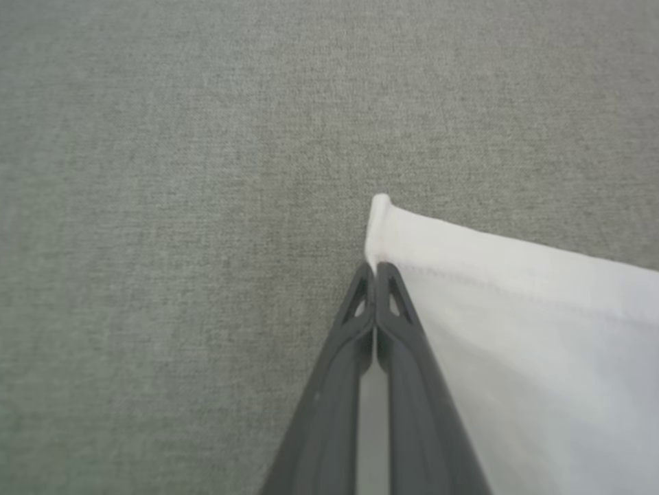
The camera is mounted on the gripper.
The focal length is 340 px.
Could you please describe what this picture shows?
A dark gripper is at the edge of a piece of white, fabric-like material, with a plain grey textured surface behind it.
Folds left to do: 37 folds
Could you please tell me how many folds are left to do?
There are 37 folds left to do.
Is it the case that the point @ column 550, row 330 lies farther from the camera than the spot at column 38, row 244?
no
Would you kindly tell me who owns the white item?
I'm sorry, but I can't tell who owns it from the photo.
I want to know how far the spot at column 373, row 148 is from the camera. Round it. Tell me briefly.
Close to 4 in.
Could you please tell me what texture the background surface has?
It has a fine, woven-looking texture with small flecks.
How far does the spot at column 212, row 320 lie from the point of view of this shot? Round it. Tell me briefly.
Maybe 4 in.
